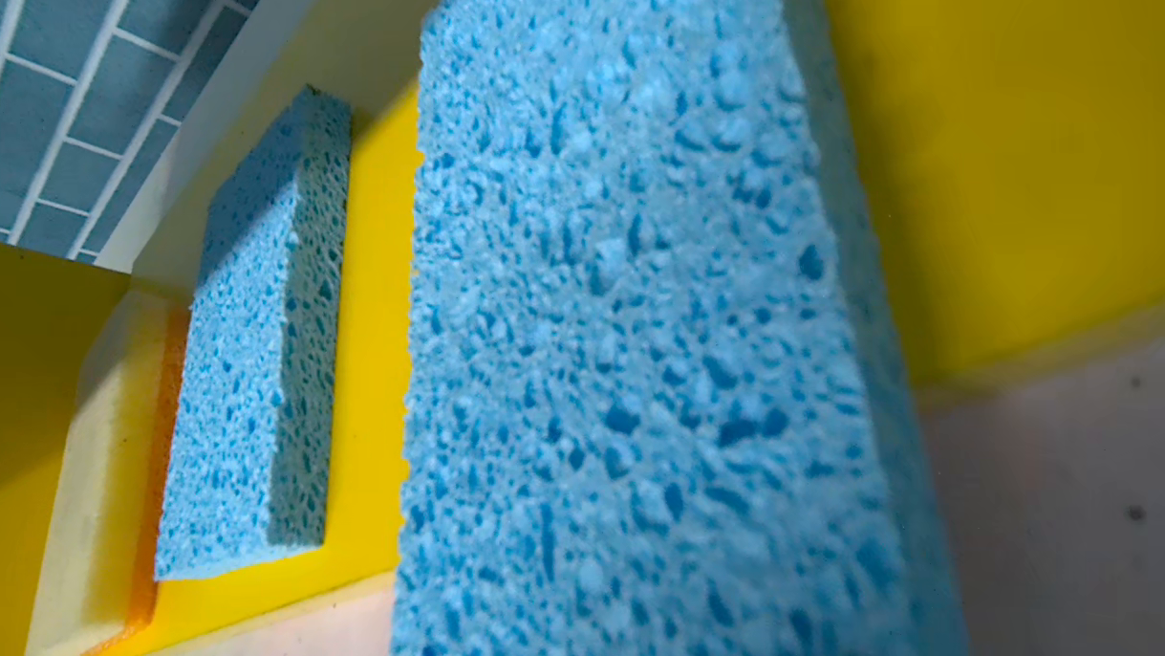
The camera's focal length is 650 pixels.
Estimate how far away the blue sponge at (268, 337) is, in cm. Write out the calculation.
Physical span ≈ 12.0 cm
Opposite edges: (235, 568), (304, 91)
Span in the image = √((304 − 235)² + (568 − 91)²) = 482 px
Depth = focal length × physical span ÷ span in the image = 650 × 12.0 ÷ 482 = 16.2 cm
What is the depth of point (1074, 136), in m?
0.07
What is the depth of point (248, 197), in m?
0.20
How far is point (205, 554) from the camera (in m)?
0.16
